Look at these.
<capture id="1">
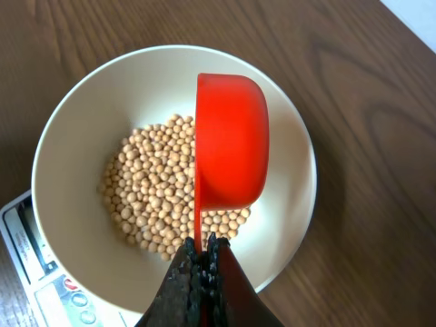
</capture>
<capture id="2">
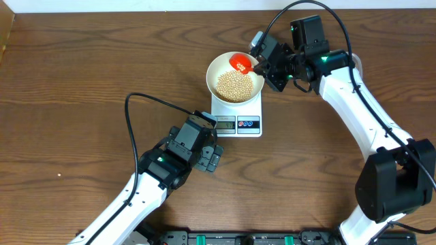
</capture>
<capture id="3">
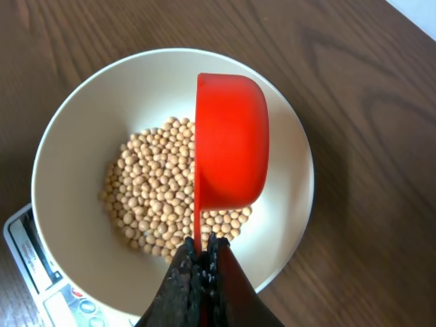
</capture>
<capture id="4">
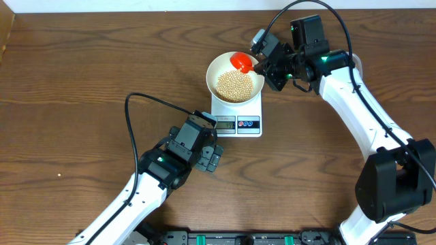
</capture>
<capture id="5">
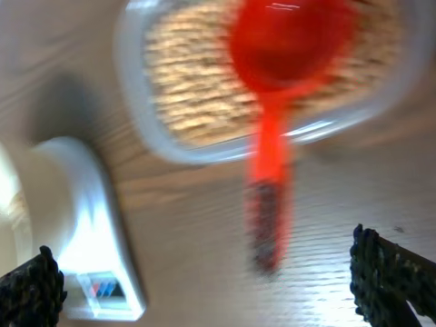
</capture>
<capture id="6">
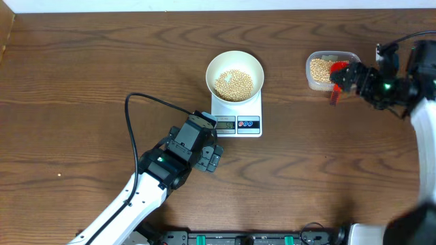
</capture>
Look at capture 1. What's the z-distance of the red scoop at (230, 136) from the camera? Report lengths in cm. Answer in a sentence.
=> I'd say 11.0 cm.
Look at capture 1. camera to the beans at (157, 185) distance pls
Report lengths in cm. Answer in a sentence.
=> That's 22.4 cm.
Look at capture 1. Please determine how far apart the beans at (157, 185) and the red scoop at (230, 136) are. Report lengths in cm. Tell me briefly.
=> Just about 12.8 cm.
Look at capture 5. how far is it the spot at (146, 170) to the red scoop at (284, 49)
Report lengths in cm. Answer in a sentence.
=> They're about 18.7 cm apart.
